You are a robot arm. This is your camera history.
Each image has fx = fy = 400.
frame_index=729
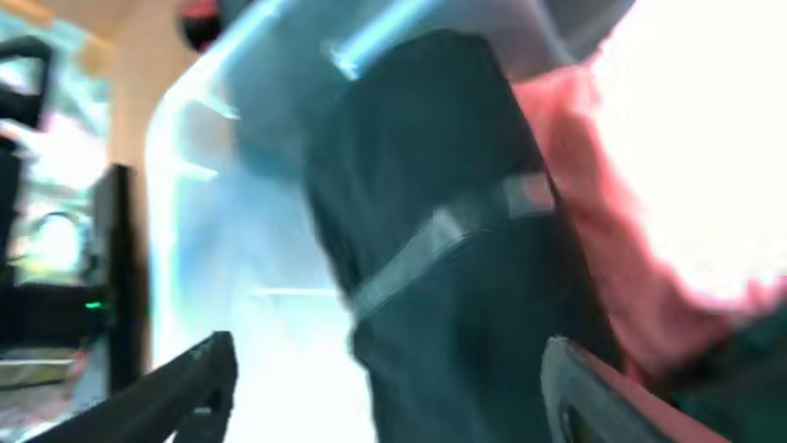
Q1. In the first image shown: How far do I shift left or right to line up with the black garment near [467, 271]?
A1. Right 2.6 centimeters

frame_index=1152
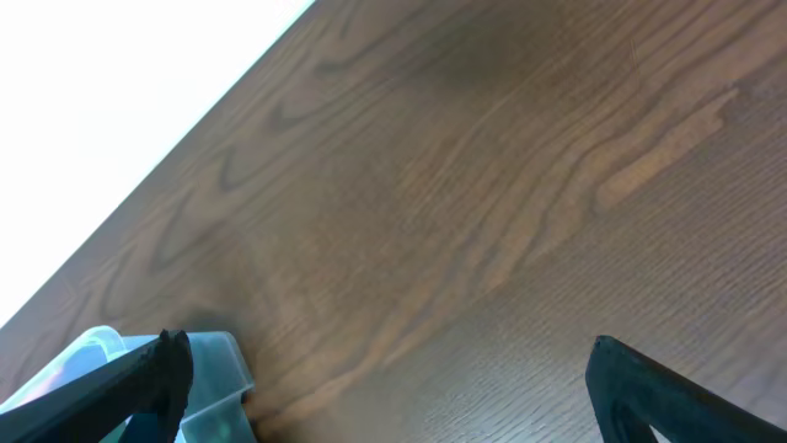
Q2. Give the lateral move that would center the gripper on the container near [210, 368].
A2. Left 16.7 centimeters

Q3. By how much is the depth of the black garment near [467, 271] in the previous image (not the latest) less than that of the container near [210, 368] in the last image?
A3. 23.6 centimeters

